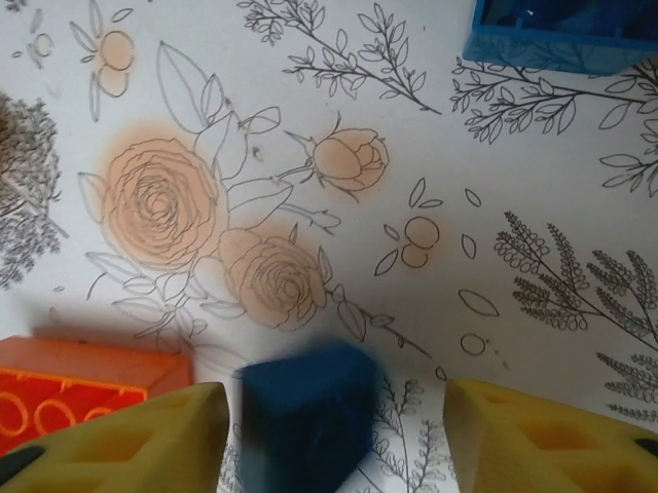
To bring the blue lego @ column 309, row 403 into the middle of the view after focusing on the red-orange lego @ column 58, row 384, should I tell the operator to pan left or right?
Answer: right
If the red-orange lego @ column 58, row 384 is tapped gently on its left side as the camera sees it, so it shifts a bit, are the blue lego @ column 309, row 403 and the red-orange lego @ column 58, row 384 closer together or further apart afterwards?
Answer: closer together
